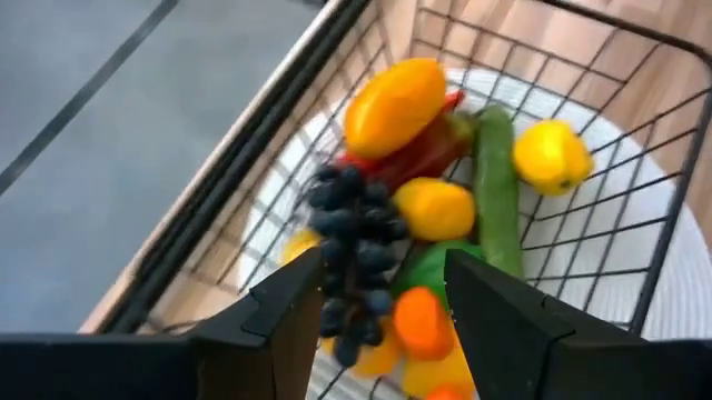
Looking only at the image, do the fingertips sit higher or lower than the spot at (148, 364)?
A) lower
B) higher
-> B
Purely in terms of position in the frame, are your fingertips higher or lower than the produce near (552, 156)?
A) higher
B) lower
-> B
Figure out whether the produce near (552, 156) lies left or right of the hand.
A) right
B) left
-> A
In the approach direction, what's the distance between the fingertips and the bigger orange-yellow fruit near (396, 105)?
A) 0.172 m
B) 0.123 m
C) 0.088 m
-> A
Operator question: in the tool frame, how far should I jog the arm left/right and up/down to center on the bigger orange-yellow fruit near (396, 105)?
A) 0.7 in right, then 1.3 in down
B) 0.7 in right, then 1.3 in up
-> B
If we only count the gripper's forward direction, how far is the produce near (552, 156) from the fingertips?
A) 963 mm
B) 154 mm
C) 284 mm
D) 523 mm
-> B
